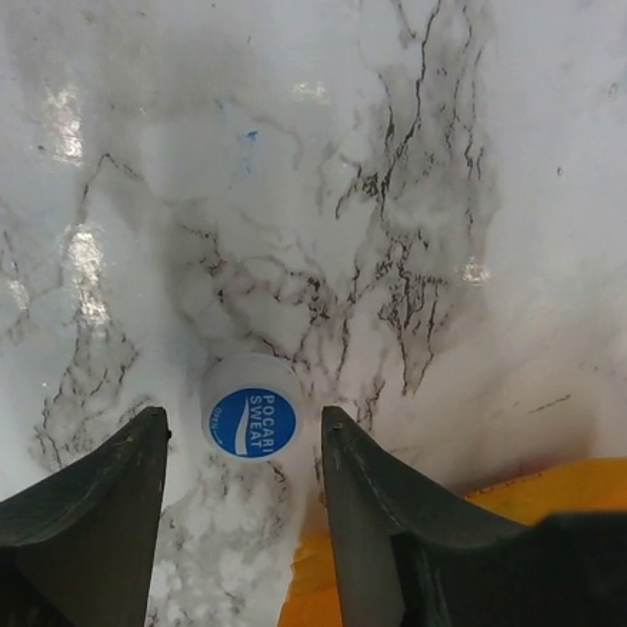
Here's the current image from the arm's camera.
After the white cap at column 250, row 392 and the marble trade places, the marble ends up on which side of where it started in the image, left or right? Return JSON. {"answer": "left"}
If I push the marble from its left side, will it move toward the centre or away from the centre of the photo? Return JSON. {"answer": "away from the centre"}
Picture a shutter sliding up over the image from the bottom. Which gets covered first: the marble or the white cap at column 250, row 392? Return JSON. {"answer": "the white cap"}
